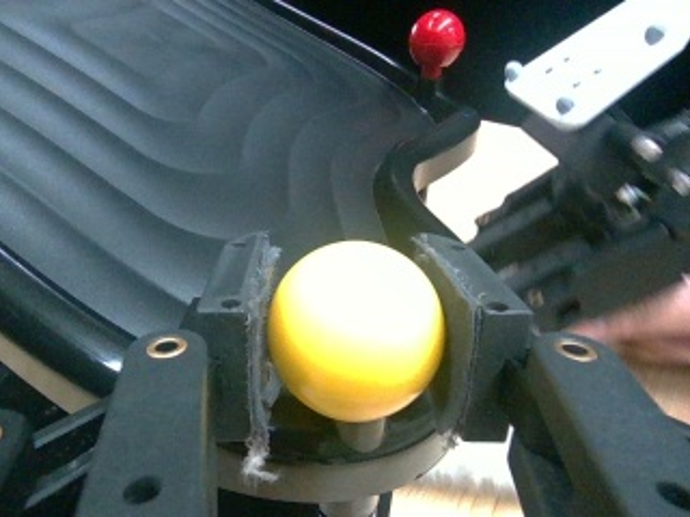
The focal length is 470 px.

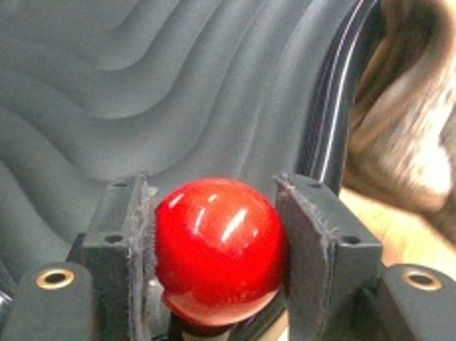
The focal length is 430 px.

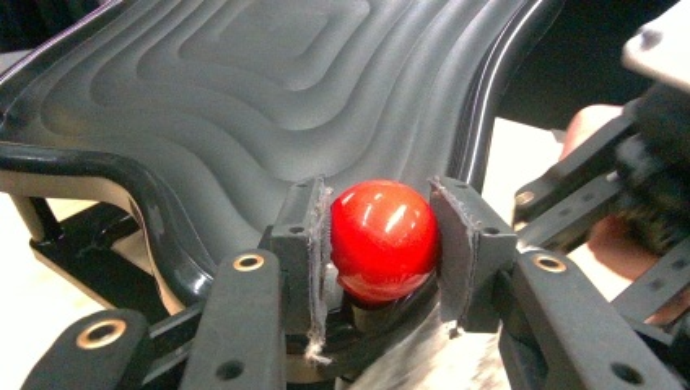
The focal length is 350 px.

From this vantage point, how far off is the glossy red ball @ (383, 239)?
90 millimetres
